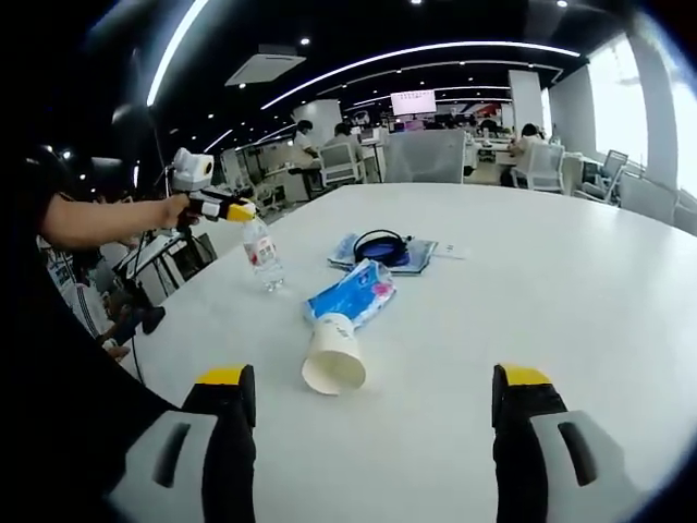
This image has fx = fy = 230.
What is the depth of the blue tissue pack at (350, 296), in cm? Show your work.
Physical size ≈ 7.4 cm
Endpoints: (339, 281), (366, 319)
Apparent size = √((366 − 339)² + (319 − 281)²) = 47 px
Distance from the camera = focal length × physical size / apparent size = 230 × 7.4 / 47 = 36.2 cm
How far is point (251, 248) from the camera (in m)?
0.389
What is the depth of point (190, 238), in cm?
76.7
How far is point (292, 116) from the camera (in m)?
4.601
